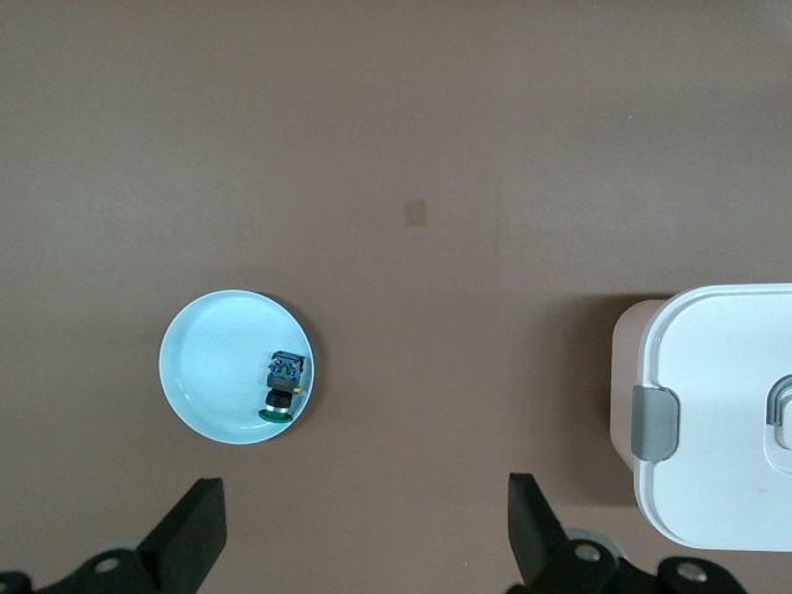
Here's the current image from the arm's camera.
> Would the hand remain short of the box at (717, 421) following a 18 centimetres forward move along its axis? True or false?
true
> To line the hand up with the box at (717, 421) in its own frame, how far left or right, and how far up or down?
right by 28.3 centimetres / down by 6.1 centimetres
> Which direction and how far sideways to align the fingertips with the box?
right by 28.3 centimetres
